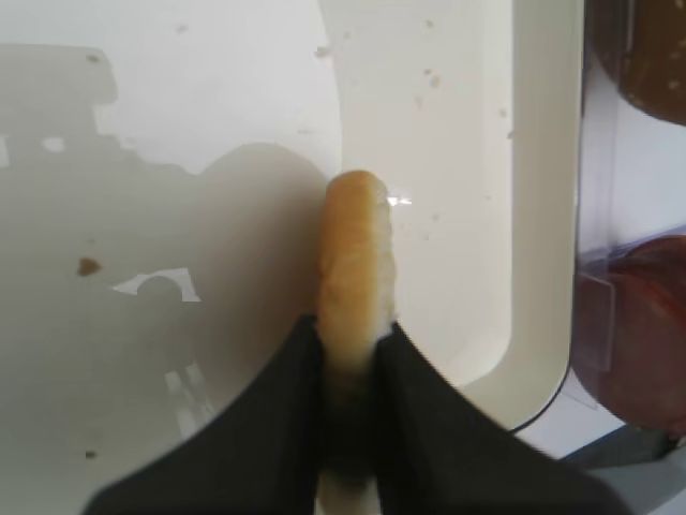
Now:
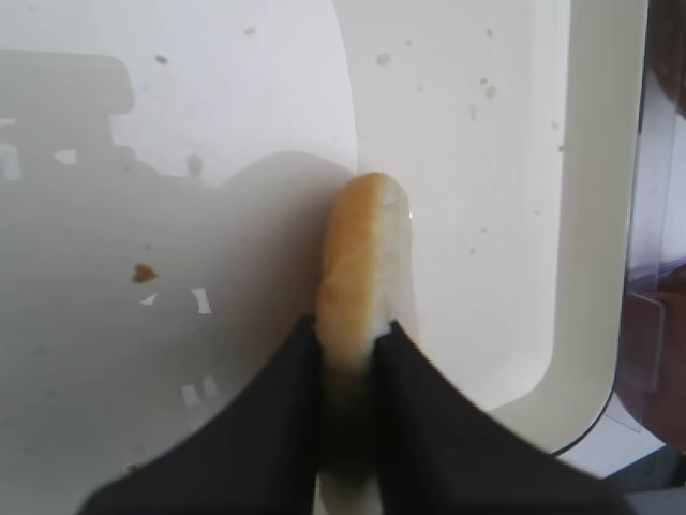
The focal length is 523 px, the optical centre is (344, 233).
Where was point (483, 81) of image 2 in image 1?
[427, 71]
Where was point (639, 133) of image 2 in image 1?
[582, 117]
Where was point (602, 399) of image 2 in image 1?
[559, 377]
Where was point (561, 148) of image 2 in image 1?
[509, 135]
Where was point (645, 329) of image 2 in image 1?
[598, 310]
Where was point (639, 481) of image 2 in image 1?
[607, 457]
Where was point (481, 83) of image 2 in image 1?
[425, 73]
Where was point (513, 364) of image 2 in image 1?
[472, 347]
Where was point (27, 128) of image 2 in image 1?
out of view
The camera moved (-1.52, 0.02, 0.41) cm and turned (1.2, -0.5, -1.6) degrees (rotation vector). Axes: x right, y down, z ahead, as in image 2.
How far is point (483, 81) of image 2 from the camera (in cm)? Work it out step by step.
Match in image 1: (427, 71)
Lens distortion: small
Without the rotation = (427, 71) rotated by (-1.2, 0.5, 1.6) degrees = (435, 85)
Disparity in x = 435 − 483 = -48 px
Pixels from centre = 435 − 344 = 91 px
Depth = (focal length × move right − pixels from centre × move ahead) ÷ disparity = (523 × (-1.52) − 91 × 0.41) ÷ (-48) = (-794.96 − 37.31) ÷ (-48) = -832.27 ÷ (-48) = 17.3 cm
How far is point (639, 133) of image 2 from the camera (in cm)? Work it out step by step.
Match in image 1: (582, 117)
Lens distortion: small
Without the rotation = (582, 117) rotated by (-1.2, 0.5, 1.6) degrees = (589, 135)
Disparity in x = 589 − 639 = -50 px
Pixels from centre = 589 − 344 = 245 px
Depth = (focal length × move right − pixels from centre × move ahead) ÷ disparity = (523 × (-1.52) − 245 × 0.41) ÷ (-50) = (-794.96 − 100.45) ÷ (-50) = -895.41 ÷ (-50) = 17.9 cm
